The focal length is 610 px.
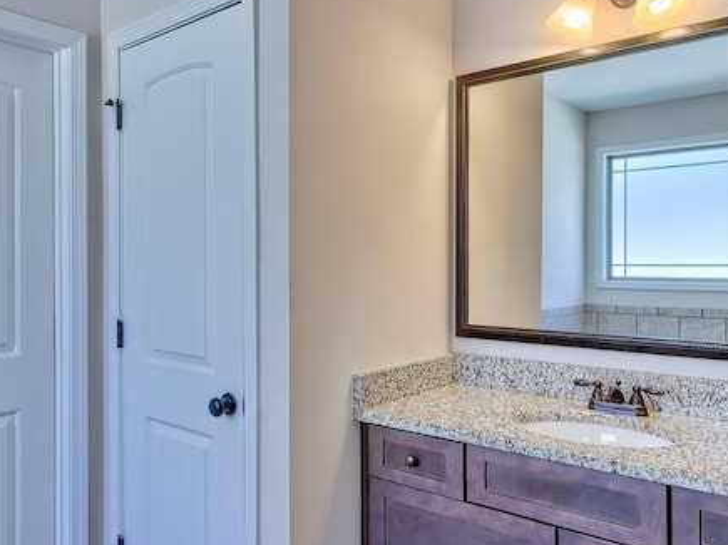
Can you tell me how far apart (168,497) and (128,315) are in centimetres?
63

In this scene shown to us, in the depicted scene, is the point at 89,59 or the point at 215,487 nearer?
the point at 215,487

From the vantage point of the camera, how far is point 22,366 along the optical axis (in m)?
2.02

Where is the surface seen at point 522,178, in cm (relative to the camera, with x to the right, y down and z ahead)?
(53, -32, 213)

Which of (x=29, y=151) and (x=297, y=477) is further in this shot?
(x=29, y=151)

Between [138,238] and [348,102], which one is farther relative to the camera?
[138,238]

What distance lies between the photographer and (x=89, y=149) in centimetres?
211

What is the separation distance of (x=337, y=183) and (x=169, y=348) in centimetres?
78

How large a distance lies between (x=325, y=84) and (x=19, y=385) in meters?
1.45

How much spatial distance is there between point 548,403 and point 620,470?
55cm

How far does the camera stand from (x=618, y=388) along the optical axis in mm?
1869

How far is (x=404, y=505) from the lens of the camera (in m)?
1.75

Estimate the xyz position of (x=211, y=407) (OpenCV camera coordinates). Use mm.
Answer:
(-443, 389, 1749)

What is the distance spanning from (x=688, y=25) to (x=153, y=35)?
5.32 feet

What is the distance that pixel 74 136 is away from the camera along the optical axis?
207 centimetres

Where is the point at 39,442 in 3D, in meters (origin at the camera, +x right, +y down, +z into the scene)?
(-1.13, 0.59, 2.06)

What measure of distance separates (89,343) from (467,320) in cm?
135

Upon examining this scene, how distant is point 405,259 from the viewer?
1980 mm

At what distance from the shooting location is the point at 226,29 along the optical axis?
1737 mm

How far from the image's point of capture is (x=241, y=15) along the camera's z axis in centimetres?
168

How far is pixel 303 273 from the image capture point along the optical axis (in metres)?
1.63
